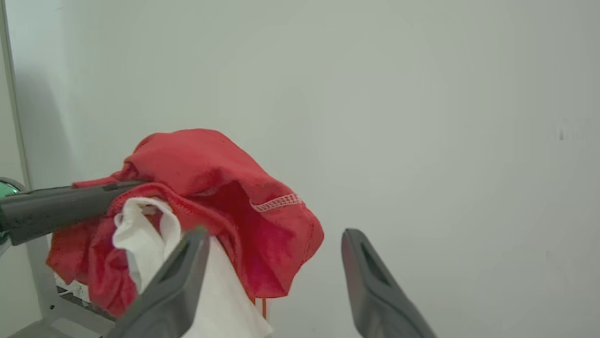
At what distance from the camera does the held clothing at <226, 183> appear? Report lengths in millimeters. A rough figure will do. 191 mm
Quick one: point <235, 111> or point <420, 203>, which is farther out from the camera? Point <235, 111>
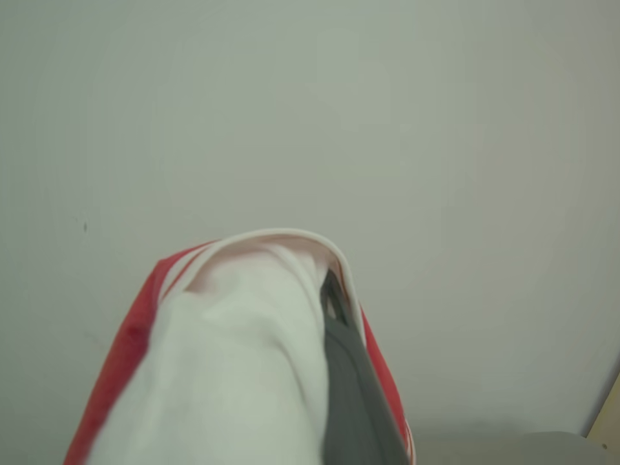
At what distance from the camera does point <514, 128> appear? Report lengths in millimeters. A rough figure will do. 536 mm
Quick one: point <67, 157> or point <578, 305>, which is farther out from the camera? Point <578, 305>
